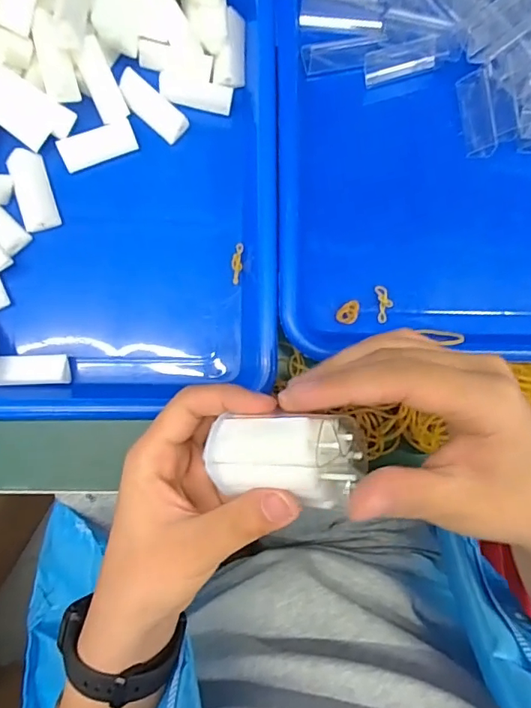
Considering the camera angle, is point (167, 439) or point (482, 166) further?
point (482, 166)

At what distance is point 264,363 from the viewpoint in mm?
293

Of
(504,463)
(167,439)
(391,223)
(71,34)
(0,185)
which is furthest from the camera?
(391,223)

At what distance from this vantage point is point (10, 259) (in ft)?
0.975

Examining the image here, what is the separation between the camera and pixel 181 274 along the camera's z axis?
32.6 cm

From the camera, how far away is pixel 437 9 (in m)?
0.340

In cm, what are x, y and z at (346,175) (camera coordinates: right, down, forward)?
(5.2, -11.5, 32.4)

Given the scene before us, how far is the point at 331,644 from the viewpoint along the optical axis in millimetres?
341

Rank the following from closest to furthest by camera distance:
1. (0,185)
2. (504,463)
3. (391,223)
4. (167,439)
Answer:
1. (504,463)
2. (167,439)
3. (0,185)
4. (391,223)

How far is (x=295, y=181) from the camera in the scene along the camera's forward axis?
306 millimetres

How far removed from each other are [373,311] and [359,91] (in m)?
0.151

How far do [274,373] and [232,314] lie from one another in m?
0.050

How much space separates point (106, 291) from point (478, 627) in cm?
29.8

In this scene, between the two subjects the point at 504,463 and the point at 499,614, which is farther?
the point at 499,614

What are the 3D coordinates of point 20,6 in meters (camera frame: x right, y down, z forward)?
(-0.137, -0.194, 0.280)

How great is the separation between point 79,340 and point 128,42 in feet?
0.599

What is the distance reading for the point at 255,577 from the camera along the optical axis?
392 millimetres

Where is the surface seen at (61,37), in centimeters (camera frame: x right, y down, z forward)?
(-11.1, -17.2, 27.2)

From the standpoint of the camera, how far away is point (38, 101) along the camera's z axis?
29.5 cm

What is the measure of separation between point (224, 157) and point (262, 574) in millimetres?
311

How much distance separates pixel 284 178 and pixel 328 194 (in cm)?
3.1

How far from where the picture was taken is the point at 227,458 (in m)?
0.217

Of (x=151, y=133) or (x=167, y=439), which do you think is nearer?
(x=167, y=439)
